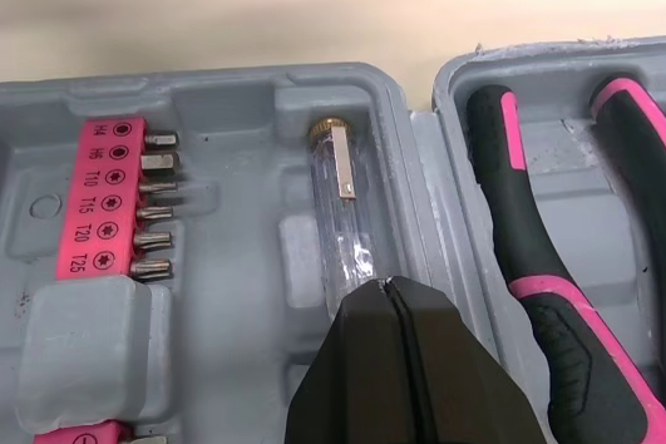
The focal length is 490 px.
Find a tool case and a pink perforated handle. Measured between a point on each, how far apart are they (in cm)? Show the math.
Tool case: pixel (240, 316), depth ≈ 11.5 cm
Pink perforated handle: pixel (103, 193), depth ≈ 11.9 cm
Offset across the image ≈ 4.5 cm
Depth offset = 11.9 - 11.5 = 0.4 cm
Straight-line distance = √(offset across the image² + depth offset²) = √(4.5² + 0.4²) = 4.5 cm
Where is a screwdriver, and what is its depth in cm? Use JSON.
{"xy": [613, 429], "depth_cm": 9.3}
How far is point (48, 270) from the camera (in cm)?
12.4
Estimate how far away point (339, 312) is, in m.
0.084
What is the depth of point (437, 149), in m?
0.126
